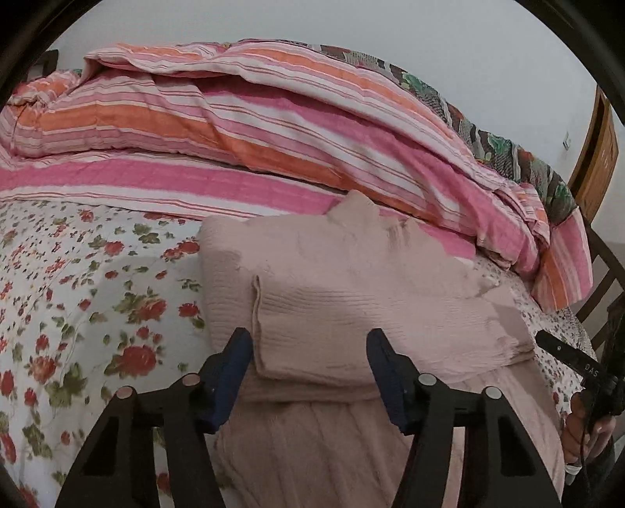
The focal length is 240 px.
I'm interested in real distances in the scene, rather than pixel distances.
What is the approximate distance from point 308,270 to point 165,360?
0.381 ft

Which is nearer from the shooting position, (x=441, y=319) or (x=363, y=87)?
(x=441, y=319)

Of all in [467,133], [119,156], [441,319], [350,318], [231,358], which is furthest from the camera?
[467,133]

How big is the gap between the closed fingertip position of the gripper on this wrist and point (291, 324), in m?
0.011

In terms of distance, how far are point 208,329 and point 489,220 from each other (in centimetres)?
46.2

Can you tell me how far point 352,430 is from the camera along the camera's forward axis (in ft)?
0.369

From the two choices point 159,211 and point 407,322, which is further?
point 159,211

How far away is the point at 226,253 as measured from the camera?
15.3 centimetres

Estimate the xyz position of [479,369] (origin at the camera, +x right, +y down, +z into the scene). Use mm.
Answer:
(149, 86, 159)

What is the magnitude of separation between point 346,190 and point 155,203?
25.3 centimetres

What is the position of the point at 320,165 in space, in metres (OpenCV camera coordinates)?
(0.015, -0.134, 0.283)

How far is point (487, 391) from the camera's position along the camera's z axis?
0.060 metres

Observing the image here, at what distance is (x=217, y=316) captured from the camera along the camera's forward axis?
0.428 ft

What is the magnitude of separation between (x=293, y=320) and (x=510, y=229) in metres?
0.497

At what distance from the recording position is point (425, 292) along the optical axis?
0.781ft

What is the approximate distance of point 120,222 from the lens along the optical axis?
0.175 m

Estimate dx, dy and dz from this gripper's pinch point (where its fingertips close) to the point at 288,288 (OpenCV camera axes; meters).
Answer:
(-0.013, -0.024, 0.016)

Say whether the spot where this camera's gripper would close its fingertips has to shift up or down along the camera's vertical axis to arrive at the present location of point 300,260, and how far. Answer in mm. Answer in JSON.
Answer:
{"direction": "up", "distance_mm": 43}

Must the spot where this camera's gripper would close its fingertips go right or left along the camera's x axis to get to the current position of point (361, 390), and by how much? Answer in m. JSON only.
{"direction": "right", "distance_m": 0.030}

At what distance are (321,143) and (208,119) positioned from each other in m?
0.141

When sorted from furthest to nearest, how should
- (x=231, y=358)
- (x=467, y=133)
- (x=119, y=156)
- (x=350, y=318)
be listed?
1. (x=467, y=133)
2. (x=119, y=156)
3. (x=350, y=318)
4. (x=231, y=358)

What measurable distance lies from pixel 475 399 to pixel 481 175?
1.360 ft

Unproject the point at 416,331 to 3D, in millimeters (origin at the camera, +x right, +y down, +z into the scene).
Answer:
(80, 45, 163)

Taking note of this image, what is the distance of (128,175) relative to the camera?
0.712 ft

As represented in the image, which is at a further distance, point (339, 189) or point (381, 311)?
point (339, 189)

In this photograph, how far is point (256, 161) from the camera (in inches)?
10.73

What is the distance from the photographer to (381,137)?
268 millimetres
